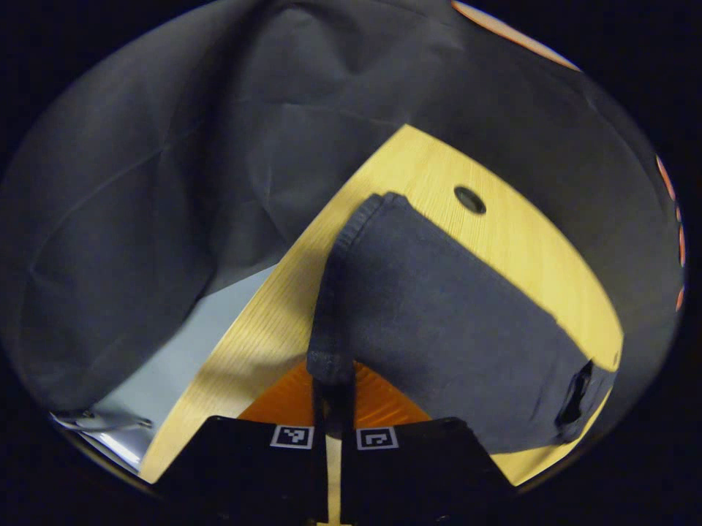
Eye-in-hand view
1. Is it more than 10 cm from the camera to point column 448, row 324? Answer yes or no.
yes
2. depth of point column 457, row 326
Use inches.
Somewhere near 7.1 in.
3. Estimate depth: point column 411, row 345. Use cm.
The camera is 16.2 cm from point column 411, row 345.
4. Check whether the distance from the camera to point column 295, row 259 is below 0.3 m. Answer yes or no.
yes
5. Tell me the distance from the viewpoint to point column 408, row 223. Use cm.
Estimated at 21.9 cm.
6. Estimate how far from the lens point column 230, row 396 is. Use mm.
It's 118 mm away.
